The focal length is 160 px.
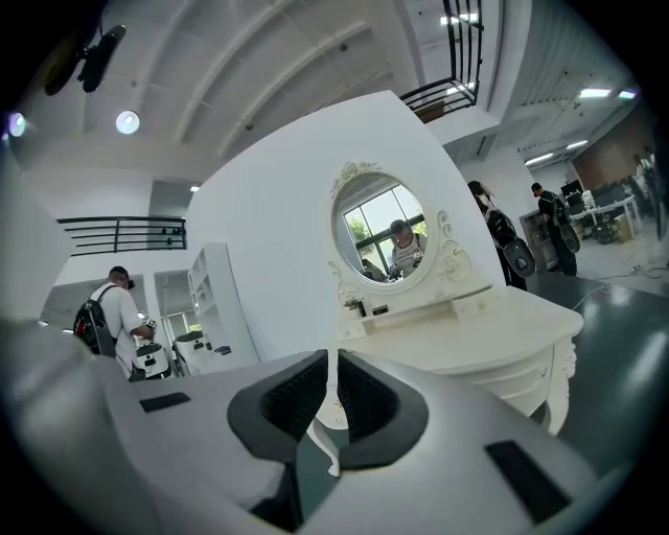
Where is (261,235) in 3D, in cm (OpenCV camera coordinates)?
(-56.7, -27.5, 116.6)

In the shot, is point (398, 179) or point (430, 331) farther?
point (398, 179)

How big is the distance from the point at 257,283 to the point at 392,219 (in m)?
1.124

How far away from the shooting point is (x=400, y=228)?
0.697 meters

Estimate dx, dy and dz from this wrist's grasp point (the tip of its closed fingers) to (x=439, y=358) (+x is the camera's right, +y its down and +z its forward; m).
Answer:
(0.288, 0.182, 0.233)

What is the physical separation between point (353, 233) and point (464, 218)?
20.78 inches

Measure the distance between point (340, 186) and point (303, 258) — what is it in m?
0.477

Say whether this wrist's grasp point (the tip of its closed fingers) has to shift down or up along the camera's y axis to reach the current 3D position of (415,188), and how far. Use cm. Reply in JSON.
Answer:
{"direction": "up", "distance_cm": 42.2}

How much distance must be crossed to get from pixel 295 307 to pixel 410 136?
122.4 cm

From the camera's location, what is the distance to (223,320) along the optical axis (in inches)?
49.88

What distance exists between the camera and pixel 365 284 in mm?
767

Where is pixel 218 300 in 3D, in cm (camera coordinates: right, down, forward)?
(-109.2, 28.6, 129.5)

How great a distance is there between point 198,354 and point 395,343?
8.287 ft

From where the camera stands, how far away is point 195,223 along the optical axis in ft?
6.695

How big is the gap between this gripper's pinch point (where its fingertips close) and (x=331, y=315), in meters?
0.834

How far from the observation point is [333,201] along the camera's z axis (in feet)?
2.657

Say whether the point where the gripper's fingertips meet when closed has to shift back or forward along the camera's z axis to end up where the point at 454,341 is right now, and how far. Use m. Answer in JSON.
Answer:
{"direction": "forward", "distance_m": 0.261}

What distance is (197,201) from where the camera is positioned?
2.065 meters

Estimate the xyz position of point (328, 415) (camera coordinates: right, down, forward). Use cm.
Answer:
(-1.7, 52.0, 44.6)

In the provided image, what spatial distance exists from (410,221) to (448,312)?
43.2 cm

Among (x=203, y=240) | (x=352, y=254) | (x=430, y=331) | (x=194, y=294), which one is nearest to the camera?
(x=430, y=331)

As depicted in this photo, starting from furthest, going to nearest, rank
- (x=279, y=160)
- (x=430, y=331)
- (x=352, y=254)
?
(x=279, y=160), (x=352, y=254), (x=430, y=331)

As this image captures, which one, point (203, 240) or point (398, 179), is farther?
point (203, 240)

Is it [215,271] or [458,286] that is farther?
[215,271]

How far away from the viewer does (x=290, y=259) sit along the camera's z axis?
1033 millimetres

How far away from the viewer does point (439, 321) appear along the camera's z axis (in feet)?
1.726

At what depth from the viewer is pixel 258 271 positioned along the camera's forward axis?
1.223m
